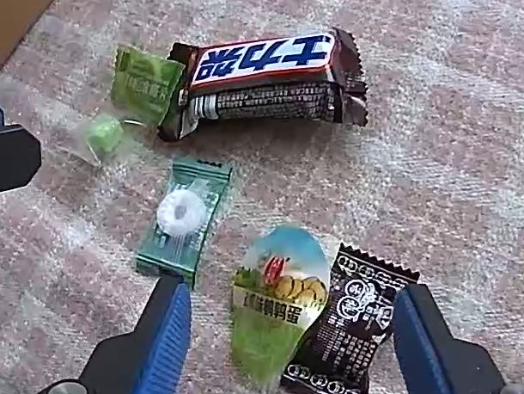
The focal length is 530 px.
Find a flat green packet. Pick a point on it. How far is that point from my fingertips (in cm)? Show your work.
Where the fingertips would meet: at (290, 308), depth ≈ 12.9 cm
Flat green packet: at (145, 83), depth ≈ 21.0 cm
Forward = object depth − fingertip depth = 21.0 − 12.9 = 8.1 cm
Right of the fingertips ≈ -5.8 cm
Down from the fingertips ≈ -6.9 cm
Straight-line distance = √(forward² + right² + down²) = √(8.1² + (-5.8)² + (-6.9)²) = 12.1 cm
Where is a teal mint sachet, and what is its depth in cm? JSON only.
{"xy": [184, 224], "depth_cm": 19.1}
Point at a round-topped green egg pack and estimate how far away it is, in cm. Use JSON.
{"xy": [278, 310], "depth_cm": 15.6}
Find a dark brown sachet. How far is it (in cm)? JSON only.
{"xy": [347, 341], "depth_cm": 16.0}
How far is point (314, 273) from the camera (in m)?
0.158
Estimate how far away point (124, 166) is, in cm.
21.2
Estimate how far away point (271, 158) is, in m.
0.198
